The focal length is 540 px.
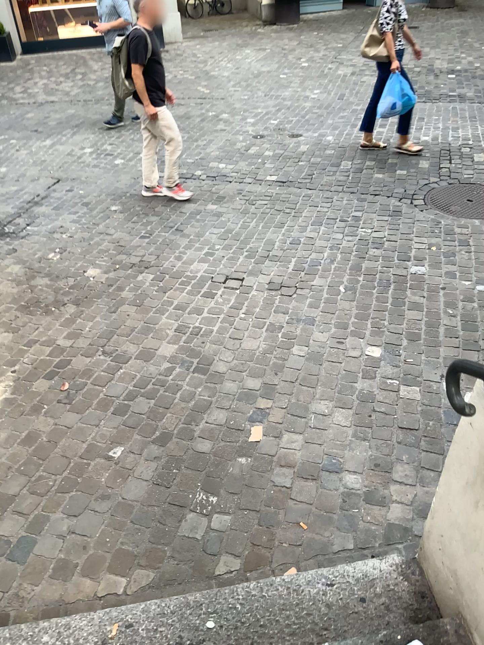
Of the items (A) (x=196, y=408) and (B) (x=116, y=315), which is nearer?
(A) (x=196, y=408)

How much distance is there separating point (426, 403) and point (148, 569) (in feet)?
4.88

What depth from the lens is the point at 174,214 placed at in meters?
4.69

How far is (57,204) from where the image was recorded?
499 centimetres

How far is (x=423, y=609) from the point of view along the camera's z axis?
66.4 inches

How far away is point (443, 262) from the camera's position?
3.77 m

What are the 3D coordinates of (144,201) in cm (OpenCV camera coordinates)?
(-89, -105, 493)

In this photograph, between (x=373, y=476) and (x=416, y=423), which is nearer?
(x=373, y=476)

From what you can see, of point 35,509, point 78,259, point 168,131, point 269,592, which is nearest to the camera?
point 269,592

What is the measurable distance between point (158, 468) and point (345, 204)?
3.16 m

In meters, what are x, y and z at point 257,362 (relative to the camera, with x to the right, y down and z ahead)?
(0.09, 0.26, 2.95)

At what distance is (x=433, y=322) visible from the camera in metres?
3.17

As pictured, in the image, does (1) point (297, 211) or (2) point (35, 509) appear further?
(1) point (297, 211)

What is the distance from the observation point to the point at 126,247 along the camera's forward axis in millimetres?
4199

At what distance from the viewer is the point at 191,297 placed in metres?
3.55

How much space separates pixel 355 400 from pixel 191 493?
94 cm

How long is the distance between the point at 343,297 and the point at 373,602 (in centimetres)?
205

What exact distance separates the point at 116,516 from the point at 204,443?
510 mm

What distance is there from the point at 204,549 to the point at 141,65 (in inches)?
147

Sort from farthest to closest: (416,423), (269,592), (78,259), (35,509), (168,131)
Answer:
1. (168,131)
2. (78,259)
3. (416,423)
4. (35,509)
5. (269,592)

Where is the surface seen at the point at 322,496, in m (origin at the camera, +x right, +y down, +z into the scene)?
(0.34, 0.75, 2.21)

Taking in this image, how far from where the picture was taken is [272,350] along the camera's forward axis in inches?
120

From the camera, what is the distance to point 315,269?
12.4 ft
